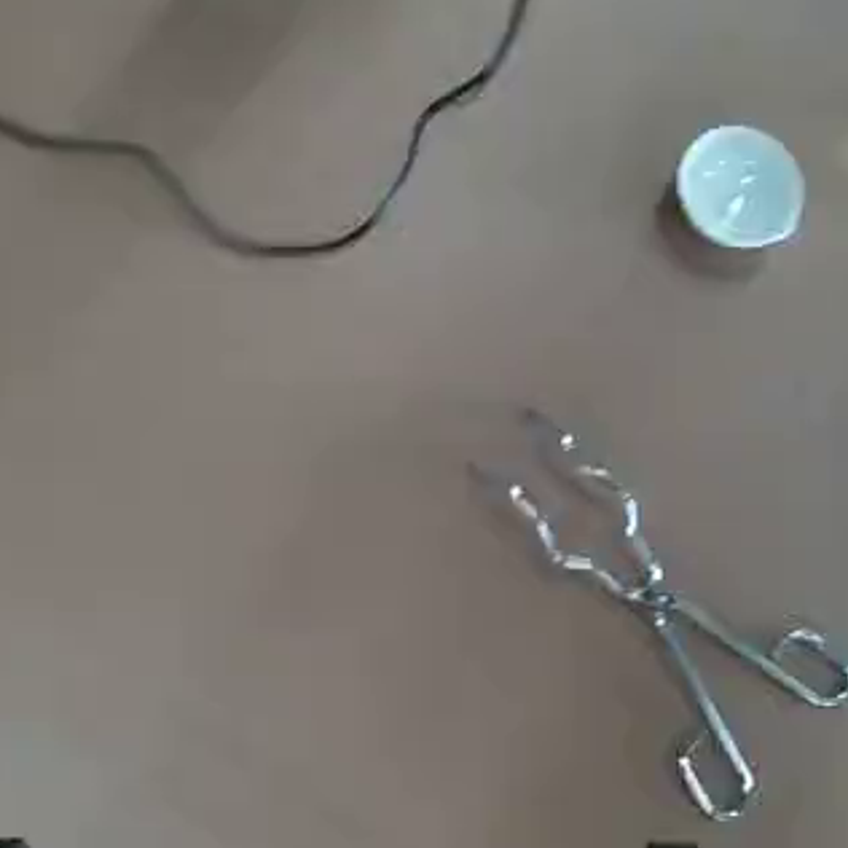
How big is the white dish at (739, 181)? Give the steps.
Physical span: about 6.6 cm
Opposite edges: (740, 127), (740, 248)
Span in the image = 248 - 127 = 121 px
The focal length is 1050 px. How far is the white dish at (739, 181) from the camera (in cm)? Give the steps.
Depth = focal length * physical span / span in the image = 1050 * 6.6 / 121 = 57.3 cm
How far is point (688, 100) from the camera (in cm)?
56.7
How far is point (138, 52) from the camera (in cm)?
52.6
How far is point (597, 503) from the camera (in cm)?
54.2
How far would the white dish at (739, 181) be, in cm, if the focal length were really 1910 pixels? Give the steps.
Depth = focal length * physical span / span in the image = 1910 * 6.6 / 121 = 104.2 cm
